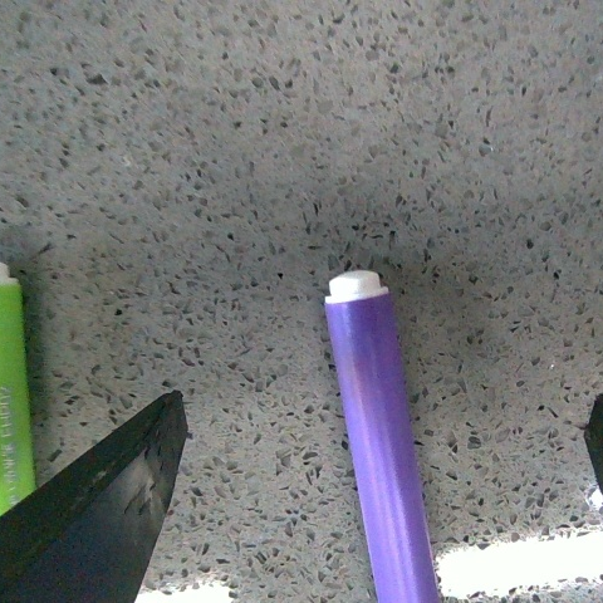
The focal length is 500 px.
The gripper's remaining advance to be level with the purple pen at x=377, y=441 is 0.9 centimeters.
